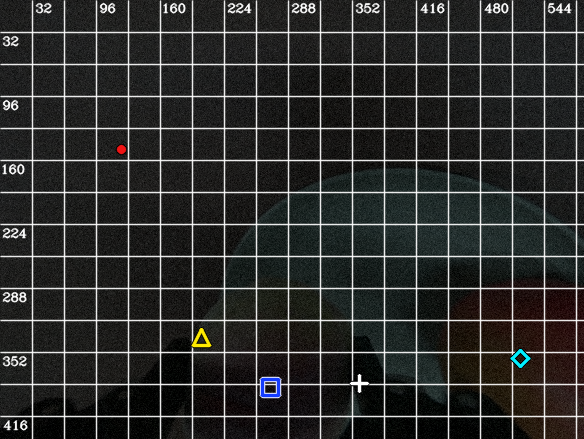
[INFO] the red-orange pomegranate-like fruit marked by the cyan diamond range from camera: 14 centimetres
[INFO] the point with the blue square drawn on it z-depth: 12 centimetres
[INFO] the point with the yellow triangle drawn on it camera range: 14 centimetres
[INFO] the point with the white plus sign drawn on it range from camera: 13 centimetres
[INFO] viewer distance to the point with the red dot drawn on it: 26 centimetres
